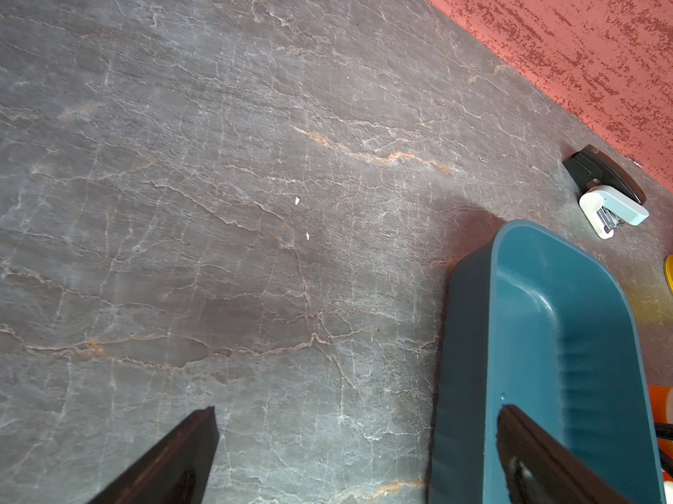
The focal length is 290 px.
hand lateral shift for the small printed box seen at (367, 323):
Not in this picture.
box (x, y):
(541, 341)
